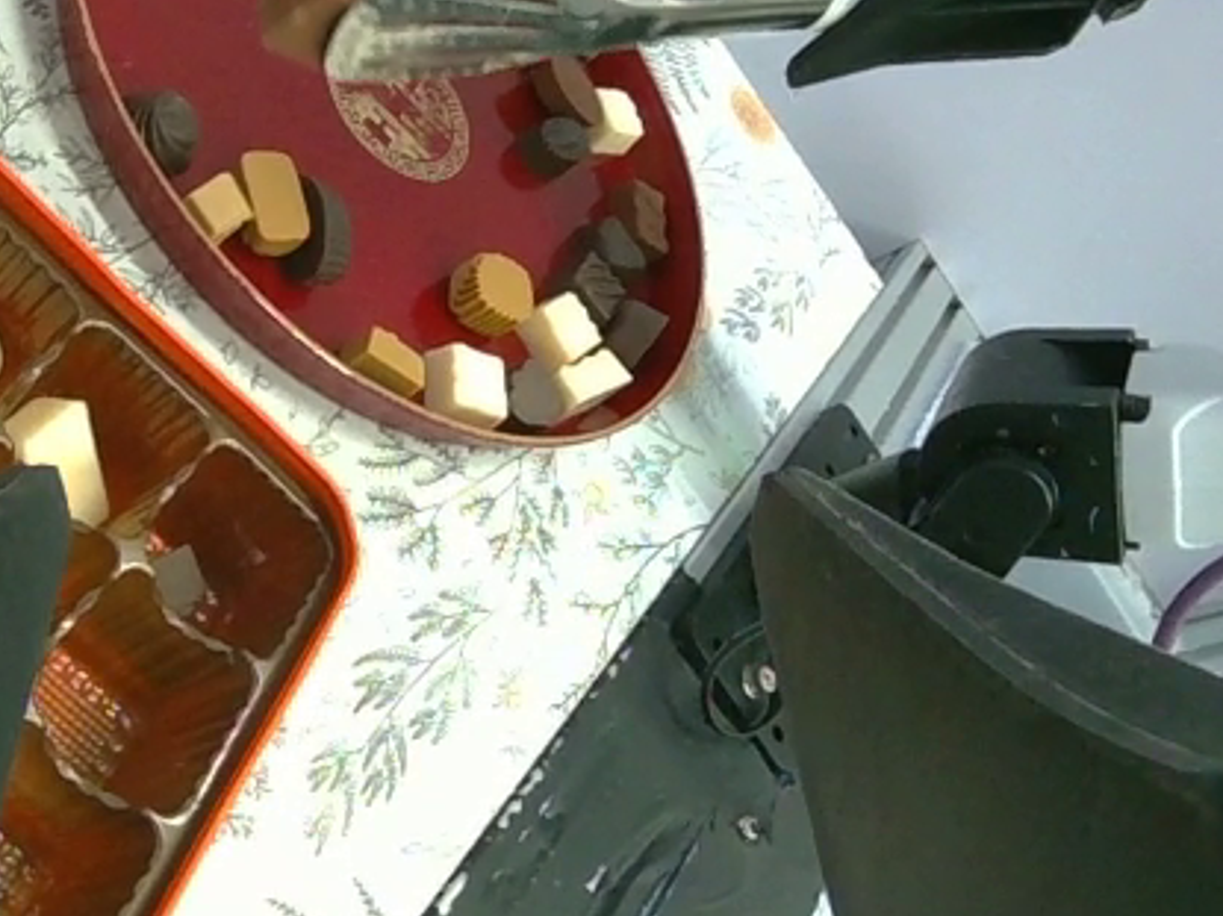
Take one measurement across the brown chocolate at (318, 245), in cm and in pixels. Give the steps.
Physical span ~ 3.2 cm
Edge pixels: (310, 283), (332, 189)
Span in the image = sqrt((332 - 310)**2 + (283 - 189)**2) = 97 px
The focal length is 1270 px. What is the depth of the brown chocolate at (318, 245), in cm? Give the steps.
Depth = focal length * physical span / span in the image = 1270 * 3.2 / 97 = 41.9 cm
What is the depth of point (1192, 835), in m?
0.065
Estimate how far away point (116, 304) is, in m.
0.305
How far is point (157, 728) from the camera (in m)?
0.288
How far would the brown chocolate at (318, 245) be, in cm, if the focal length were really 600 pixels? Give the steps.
Depth = focal length * physical span / span in the image = 600 * 3.2 / 97 = 19.8 cm
